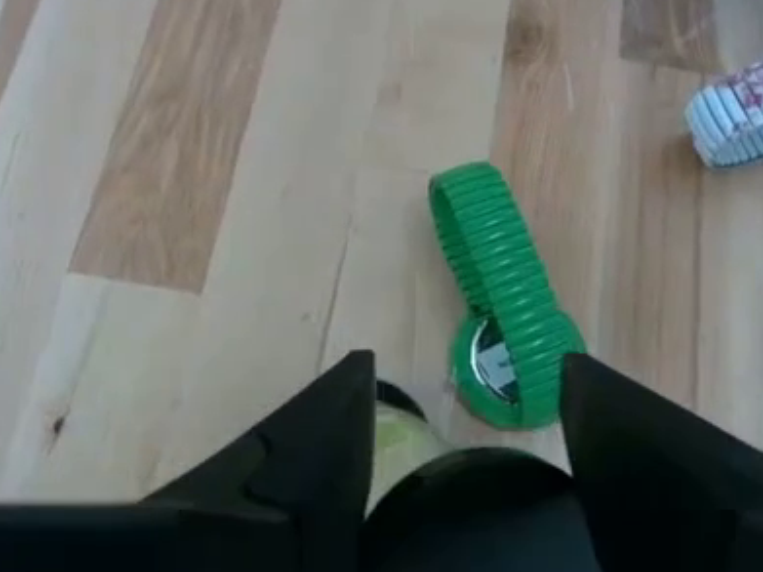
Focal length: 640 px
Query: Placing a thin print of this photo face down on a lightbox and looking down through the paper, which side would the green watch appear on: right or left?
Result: left
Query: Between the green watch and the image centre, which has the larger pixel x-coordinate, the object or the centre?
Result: the object
